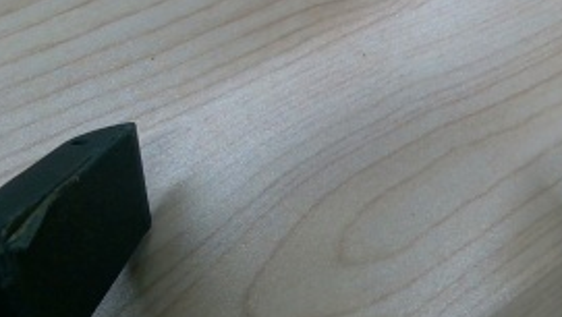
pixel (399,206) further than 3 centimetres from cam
yep
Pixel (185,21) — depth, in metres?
0.080
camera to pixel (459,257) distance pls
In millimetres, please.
63
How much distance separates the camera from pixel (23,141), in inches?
2.9
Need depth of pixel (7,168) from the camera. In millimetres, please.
73
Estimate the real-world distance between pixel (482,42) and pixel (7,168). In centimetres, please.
7.9
